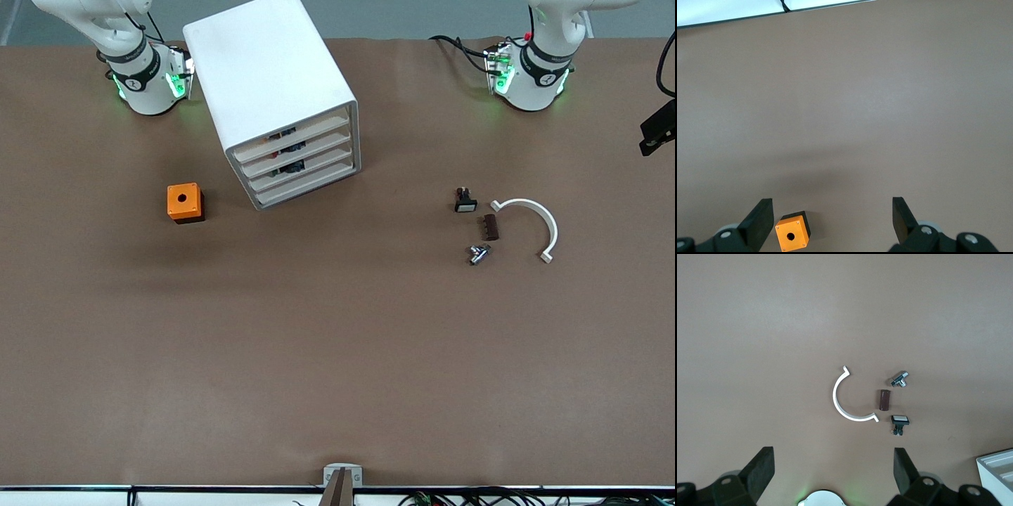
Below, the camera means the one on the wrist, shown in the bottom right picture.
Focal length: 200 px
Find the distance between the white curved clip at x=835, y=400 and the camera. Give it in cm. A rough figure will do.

about 63 centimeters

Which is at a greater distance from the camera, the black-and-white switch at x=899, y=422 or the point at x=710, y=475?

the point at x=710, y=475

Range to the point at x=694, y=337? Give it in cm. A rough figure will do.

about 62 centimeters

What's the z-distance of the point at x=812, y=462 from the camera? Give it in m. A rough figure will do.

about 0.69 meters

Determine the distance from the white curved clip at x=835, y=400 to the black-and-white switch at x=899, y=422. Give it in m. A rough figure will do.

about 0.21 meters

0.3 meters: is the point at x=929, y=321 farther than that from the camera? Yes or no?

yes

